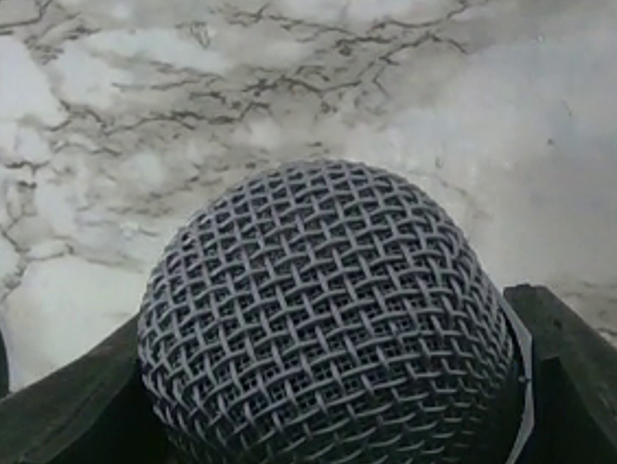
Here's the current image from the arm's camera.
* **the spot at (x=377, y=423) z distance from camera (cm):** 8.6
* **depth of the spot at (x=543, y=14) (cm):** 19.2
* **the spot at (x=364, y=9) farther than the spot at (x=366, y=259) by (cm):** 11.9
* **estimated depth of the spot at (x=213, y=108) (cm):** 23.9
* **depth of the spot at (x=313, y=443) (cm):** 8.7
